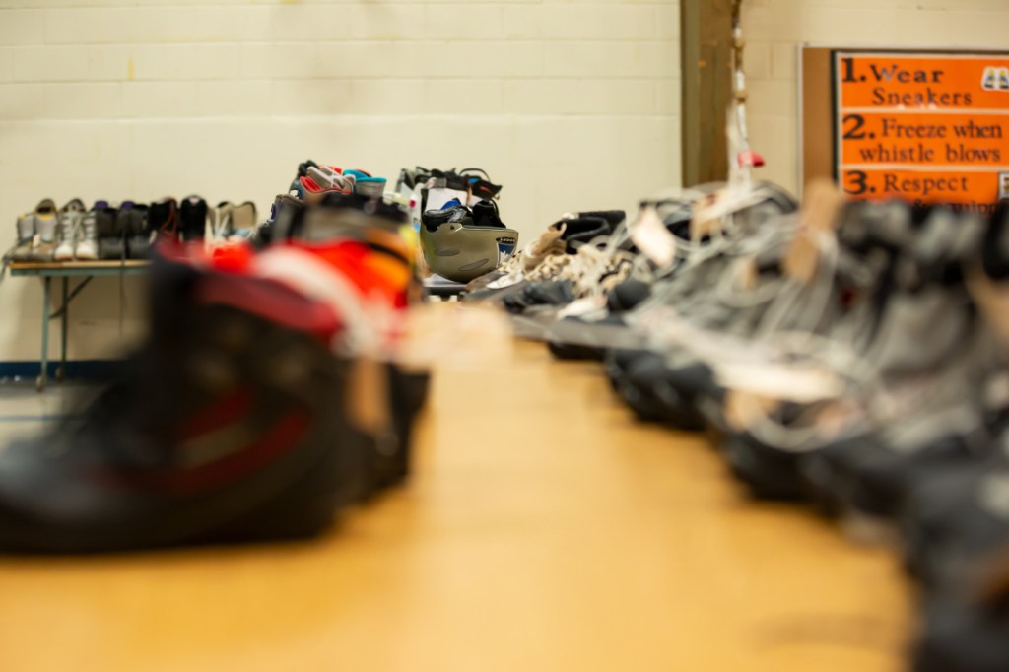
Please give distance of the white sneaker at pixel (68, 230) from the point at (836, 43).
[A] 17.0 m [B] 2.0 m [C] 8.4 m [D] 4.1 m
Answer: [B] 2.0 m
Please report the distance between the lens and the white sneaker at pixel (68, 230).
[A] 7.2 m [B] 3.8 m
Answer: [B] 3.8 m
Tell me how far into the scene the point at (836, 43) sits, measured from the camera.
[A] 2.6 m [B] 3.8 m
Answer: [B] 3.8 m
Find out if the shoe on table at pixel (44, 232) is farther than 2 m from the camera
[A] No [B] Yes
Answer: [B] Yes
Compute the depth of the point at (168, 268) in camera coordinates.
[A] 3.1 m [B] 6.2 m [C] 1.6 m
Answer: [C] 1.6 m
Estimate the camera's range to the point at (205, 181).
[A] 6.4 m [B] 10.2 m [C] 4.0 m [D] 16.4 m
Answer: [C] 4.0 m
